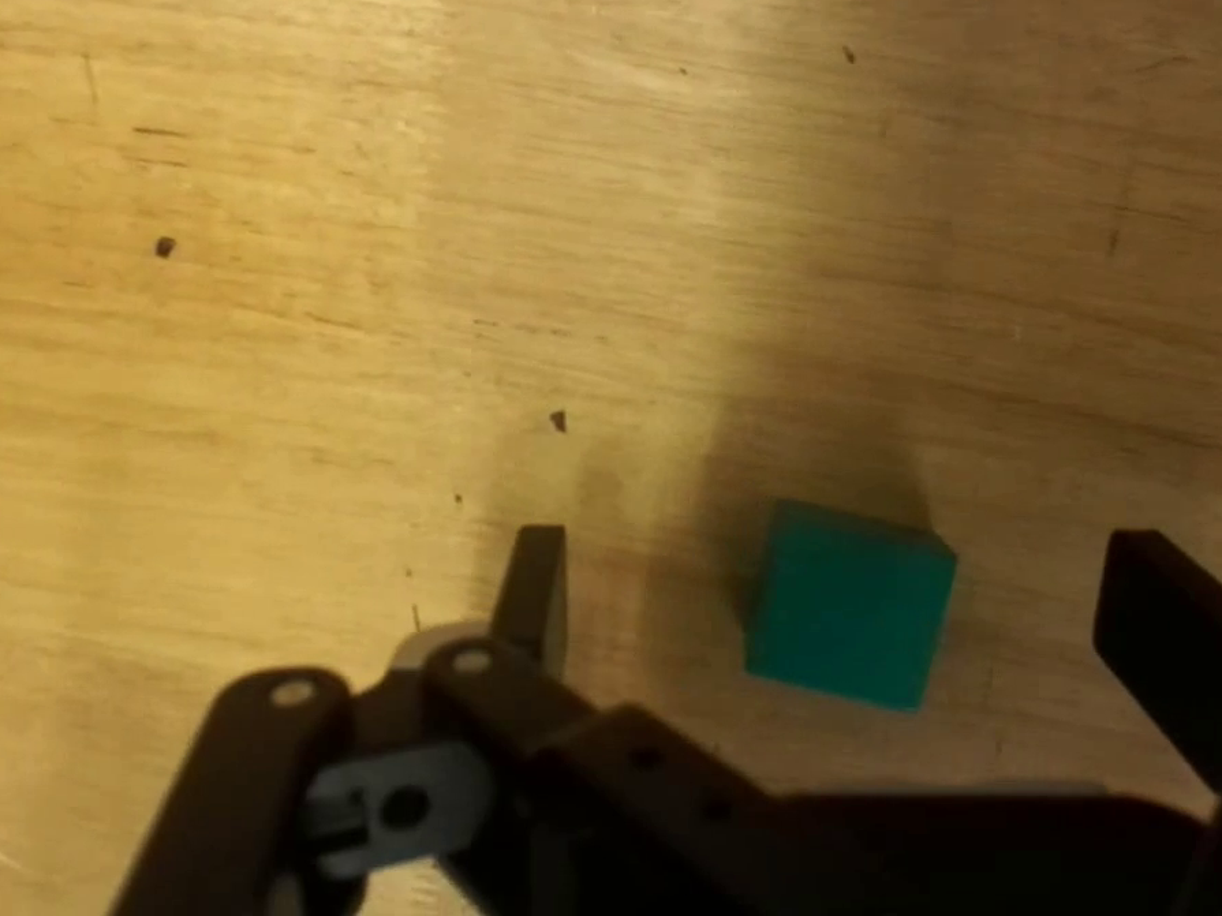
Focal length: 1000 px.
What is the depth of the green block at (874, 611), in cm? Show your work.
Physical size ≈ 3.4 cm
Edge pixels: (761, 586), (939, 626)
Size in pixels = √((939 - 761)² + (626 - 586)²) = 182 px
Depth = focal length · physical size / size in pixels = 1000 · 3.4 / 182 = 18.7 cm
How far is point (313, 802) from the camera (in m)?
0.10
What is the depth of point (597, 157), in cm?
20.7
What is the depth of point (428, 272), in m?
0.21
